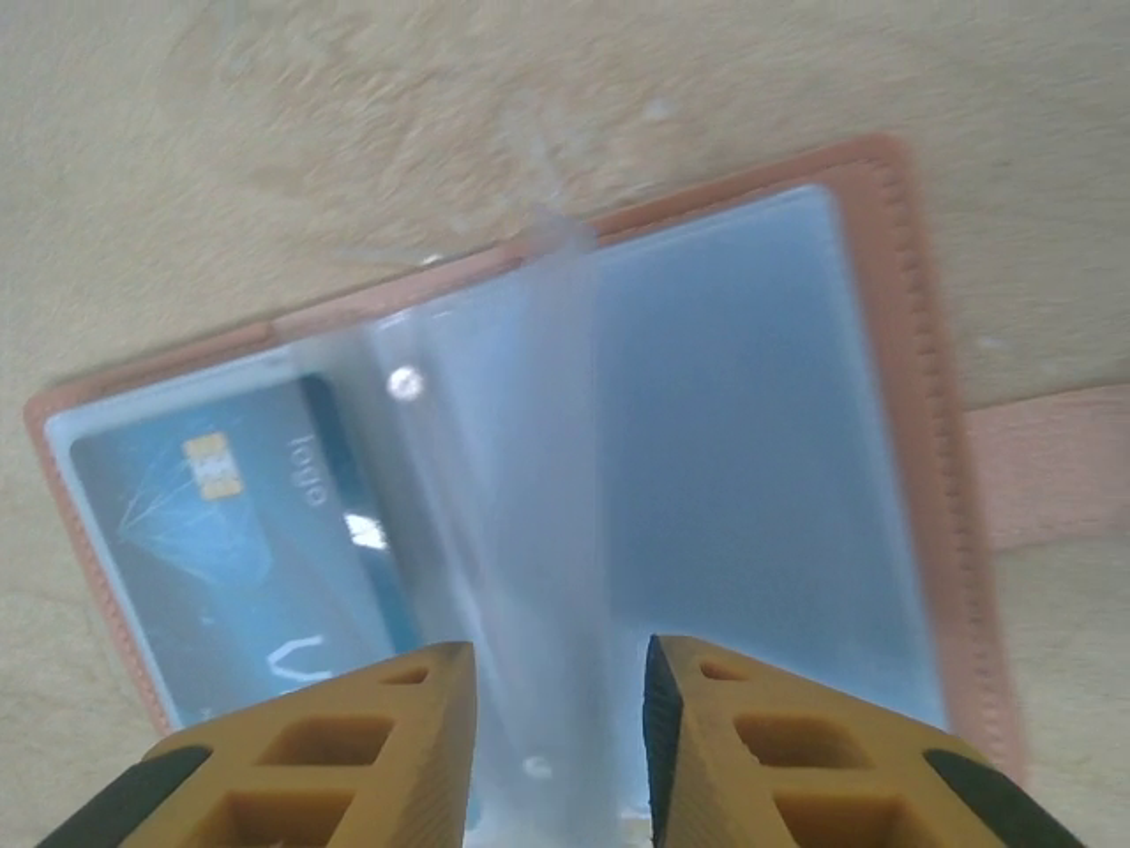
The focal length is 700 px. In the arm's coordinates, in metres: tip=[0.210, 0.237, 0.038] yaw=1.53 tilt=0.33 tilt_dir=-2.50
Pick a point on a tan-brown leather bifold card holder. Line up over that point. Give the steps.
Tan-brown leather bifold card holder: at (567, 442)
Spot straight below the gripper: (598, 589)
Error right in the image ~ -0.005 m
Error up in the image ~ 0.026 m
Image right, in the arm's axes = (cos(yaw), sin(yaw)) = (cos(1.53), sin(1.53)) = (0.041, 0.999)
Image up, in the arm's axes = (-sin(yaw), cos(yaw)) = (-0.999, 0.041)
Move = error right * image right + error up * image up = -0.005 * (0.041, 0.999) + 0.026 * (-0.999, 0.041) = (-0.026, -0.004) m
New position = tip + move = (0.210, 0.237) + (-0.026, -0.004) = (0.184, 0.233) m
Distance to move = sqrt((-0.026)**2 + (-0.004)**2) = 0.026 m
Already lined up (within 0.02 m)? 0.026 >= 0.02, so no
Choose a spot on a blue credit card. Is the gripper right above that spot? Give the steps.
Blue credit card: at (237, 516)
Spot straight below the gripper: (598, 589)
Error right in the image ~ -0.068 m
Error up in the image ~ 0.008 m
Image right, in the arm's axes = (cos(yaw), sin(yaw)) = (cos(1.53), sin(1.53)) = (0.041, 0.999)
Image up, in the arm's axes = (-sin(yaw), cos(yaw)) = (-0.999, 0.041)
Move = error right * image right + error up * image up = -0.068 * (0.041, 0.999) + 0.008 * (-0.999, 0.041) = (-0.011, -0.068) m
New position = tip + move = (0.210, 0.237) + (-0.011, -0.068) = (0.199, 0.169) m
Distance to move = sqrt((-0.011)**2 + (-0.068)**2) = 0.069 m
Lined up (within 0.02 m)? 0.069 >= 0.02, so no
